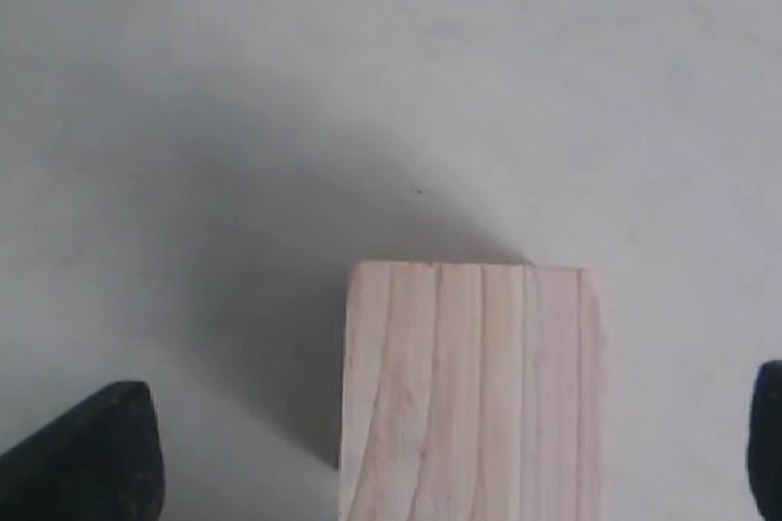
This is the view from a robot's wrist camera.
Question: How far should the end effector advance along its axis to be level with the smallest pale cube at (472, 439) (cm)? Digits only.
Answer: 4.0

